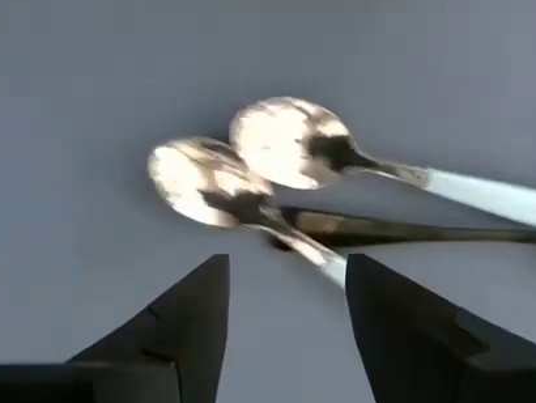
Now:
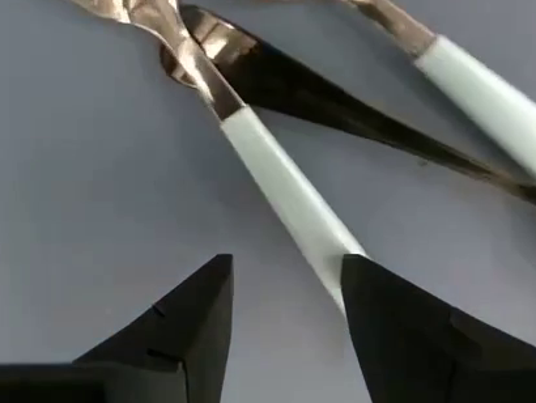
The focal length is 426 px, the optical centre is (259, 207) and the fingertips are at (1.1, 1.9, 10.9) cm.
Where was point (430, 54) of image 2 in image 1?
[429, 182]
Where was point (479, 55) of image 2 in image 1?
[460, 166]
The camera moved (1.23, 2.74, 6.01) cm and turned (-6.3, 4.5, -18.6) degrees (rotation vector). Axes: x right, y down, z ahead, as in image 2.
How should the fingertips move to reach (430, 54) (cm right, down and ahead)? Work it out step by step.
Match in image 1: (429, 182)
Lens distortion: small
With the camera's turn undone = (429, 182) rotated by (6.3, -4.5, 18.6) degrees = (399, 186)
Disparity in y = 186 − 54 = 132 px
Pixels from centre = 186 − 207 = -21 px
Depth = (focal length × move down − pixels from centre × move ahead) / disparity = (426 × 2.74 − (-21) × 6.01) / 132 = (1167.24 − (-126.21)) / 132 = 1293.45 / 132 = 9.8 cm
Right of the camera = (x − centre x) × depth / focal length = (430 − 259) × 9.8 / 426 = 3.9 cm
Down from the camera = (y − centre y) × depth / focal length = (54 − 207) × 9.8 / 426 = -3.5 cm
From the fingertips = (right, down, depth) − fingertips = (3.9, -3.5, 9.8) − (1.1, 1.9, 10.9) = (2.8, -5.4, -1.1) cm
Would closing now pinch that exact spot? no
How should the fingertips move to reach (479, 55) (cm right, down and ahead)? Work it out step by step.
Match in image 1: (460, 166)
Lens distortion: small
With the camera's turn undone = (460, 166) rotated by (6.3, -4.5, 18.6) degrees = (432, 181)
Disparity in y = 181 − 55 = 126 px
Pixels from centre = 181 − 207 = -26 px
Depth = (focal length × move down − pixels from centre × move ahead) / disparity = (426 × 2.74 − (-26) × 6.01) / 126 = (1167.24 − (-156.26)) / 126 = 1323.5 / 126 = 10.5 cm
Right of the camera = (x − centre x) × depth / focal length = (479 − 259) × 10.5 / 426 = 5.4 cm
Down from the camera = (y − centre y) × depth / focal length = (55 − 207) × 10.5 / 426 = -3.7 cm
From the fingertips = (right, down, depth) − fingertips = (5.4, -3.7, 10.5) − (1.1, 1.9, 10.9) = (4.3, -5.6, -0.4) cm
Would closing now pinch that exact spot? no
